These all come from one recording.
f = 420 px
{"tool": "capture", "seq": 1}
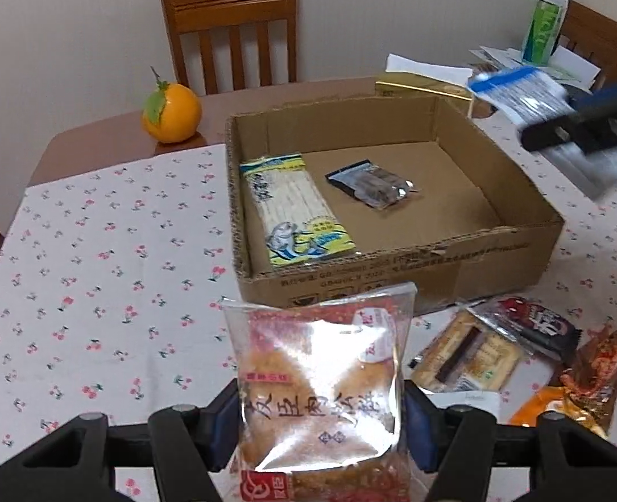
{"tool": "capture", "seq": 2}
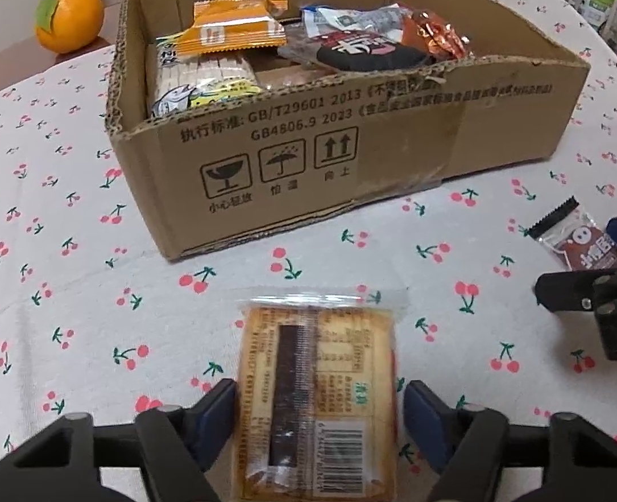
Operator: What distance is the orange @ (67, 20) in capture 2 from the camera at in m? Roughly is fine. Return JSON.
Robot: {"estimate_m": 0.34}
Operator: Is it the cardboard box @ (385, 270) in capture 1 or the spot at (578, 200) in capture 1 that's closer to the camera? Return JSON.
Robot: {"estimate": "cardboard box @ (385, 270) in capture 1"}
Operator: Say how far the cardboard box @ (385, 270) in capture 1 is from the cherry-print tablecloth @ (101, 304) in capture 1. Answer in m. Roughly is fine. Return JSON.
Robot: {"estimate_m": 0.25}
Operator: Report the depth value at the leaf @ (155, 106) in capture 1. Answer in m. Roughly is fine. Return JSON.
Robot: {"estimate_m": 0.50}
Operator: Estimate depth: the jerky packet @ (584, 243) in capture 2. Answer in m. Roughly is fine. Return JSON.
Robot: {"estimate_m": 0.20}
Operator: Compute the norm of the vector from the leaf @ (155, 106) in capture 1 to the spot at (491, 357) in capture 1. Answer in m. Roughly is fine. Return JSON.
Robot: {"estimate_m": 0.47}
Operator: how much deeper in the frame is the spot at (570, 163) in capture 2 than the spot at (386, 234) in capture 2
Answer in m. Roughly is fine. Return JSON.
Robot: {"estimate_m": 0.04}
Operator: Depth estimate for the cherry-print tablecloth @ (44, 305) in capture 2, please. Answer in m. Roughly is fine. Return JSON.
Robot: {"estimate_m": 0.18}
